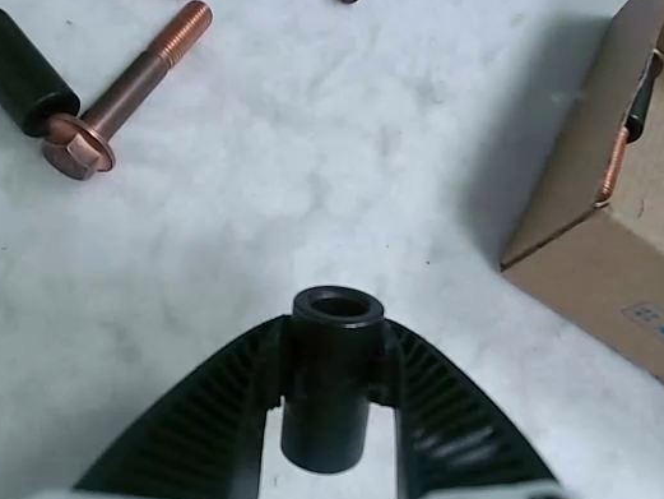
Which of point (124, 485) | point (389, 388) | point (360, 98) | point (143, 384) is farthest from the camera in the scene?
point (360, 98)

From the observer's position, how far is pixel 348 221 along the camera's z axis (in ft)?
0.607

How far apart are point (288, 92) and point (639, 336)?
13.8 centimetres

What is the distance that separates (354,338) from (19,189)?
4.26 inches

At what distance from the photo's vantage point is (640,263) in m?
0.150

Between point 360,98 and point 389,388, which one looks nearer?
point 389,388

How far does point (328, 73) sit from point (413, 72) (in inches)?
1.32

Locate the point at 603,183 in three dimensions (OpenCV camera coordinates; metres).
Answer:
(0.073, -0.018, 0.151)

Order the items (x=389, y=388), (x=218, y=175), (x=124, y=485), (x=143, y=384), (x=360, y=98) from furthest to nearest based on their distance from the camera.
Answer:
1. (x=360, y=98)
2. (x=218, y=175)
3. (x=143, y=384)
4. (x=389, y=388)
5. (x=124, y=485)

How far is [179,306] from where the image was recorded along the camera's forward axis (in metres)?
0.163

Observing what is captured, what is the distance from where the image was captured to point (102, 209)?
6.63 inches

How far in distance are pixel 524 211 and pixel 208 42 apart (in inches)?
4.87

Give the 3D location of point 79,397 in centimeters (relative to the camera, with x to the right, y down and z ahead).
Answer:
(-6.3, 3.7, 14.9)

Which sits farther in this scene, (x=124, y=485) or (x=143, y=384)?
(x=143, y=384)

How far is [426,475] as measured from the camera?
3.29 inches

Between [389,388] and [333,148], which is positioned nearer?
[389,388]

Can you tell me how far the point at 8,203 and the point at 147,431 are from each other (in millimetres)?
99

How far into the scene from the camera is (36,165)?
0.169 metres

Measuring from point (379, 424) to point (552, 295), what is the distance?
0.229ft

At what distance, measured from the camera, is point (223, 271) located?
0.169 meters

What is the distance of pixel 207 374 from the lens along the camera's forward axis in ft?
0.364

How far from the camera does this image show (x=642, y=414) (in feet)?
0.599

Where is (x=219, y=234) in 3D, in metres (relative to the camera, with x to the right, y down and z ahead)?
(-0.033, -0.005, 0.174)
